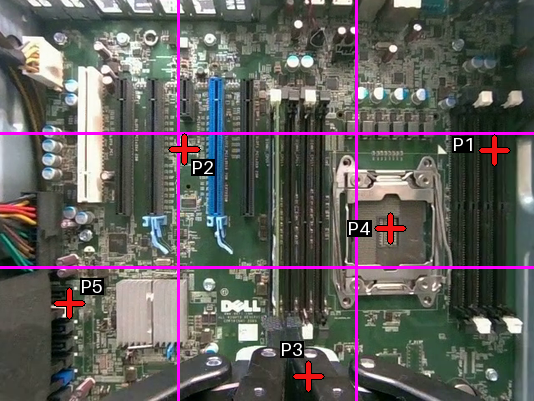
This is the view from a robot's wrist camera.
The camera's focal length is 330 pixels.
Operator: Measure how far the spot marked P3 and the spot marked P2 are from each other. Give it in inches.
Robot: 6.8
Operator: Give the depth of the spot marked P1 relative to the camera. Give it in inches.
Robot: 8.9
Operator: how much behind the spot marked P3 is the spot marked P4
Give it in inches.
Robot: 5.4
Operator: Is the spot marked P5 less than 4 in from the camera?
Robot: no
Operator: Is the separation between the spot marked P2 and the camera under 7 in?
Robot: no
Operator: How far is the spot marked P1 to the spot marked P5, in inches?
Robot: 12.2
